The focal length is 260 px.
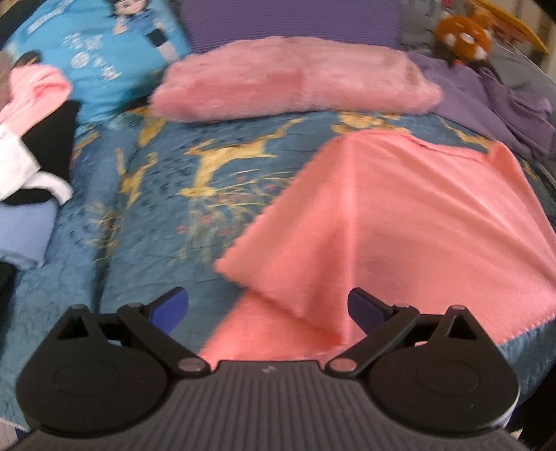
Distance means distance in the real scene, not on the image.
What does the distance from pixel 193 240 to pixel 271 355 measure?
0.445 feet

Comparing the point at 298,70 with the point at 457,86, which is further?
the point at 457,86

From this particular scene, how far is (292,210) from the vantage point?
0.844ft

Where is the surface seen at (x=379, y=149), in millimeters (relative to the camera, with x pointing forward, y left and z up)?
(298, -142, 99)

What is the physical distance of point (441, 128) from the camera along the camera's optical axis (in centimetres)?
33.7

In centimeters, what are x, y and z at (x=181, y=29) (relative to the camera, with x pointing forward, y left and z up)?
(43.3, 19.5, 44.9)

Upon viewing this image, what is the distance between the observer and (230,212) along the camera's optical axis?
0.877ft

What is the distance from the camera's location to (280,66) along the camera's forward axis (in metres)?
0.319

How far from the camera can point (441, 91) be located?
1.048 ft

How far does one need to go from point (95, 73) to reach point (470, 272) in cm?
64.3

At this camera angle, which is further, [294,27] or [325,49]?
[294,27]

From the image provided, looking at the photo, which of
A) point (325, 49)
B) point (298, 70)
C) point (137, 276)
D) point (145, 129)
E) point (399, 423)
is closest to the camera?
point (399, 423)

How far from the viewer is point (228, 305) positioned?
0.219 metres

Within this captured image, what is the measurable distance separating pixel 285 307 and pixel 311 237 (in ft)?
0.230

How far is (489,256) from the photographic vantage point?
0.207m

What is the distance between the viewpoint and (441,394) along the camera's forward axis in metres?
0.040

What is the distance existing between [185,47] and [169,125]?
24.3 centimetres

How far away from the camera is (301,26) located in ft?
1.437

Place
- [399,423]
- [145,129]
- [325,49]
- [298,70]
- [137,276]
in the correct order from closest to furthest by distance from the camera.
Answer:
1. [399,423]
2. [137,276]
3. [298,70]
4. [325,49]
5. [145,129]

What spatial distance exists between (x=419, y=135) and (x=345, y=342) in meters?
0.316

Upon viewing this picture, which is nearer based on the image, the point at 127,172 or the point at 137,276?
the point at 137,276

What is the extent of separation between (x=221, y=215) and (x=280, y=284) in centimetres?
9.7

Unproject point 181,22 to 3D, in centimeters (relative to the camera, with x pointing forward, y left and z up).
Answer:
(42.9, 20.0, 47.1)
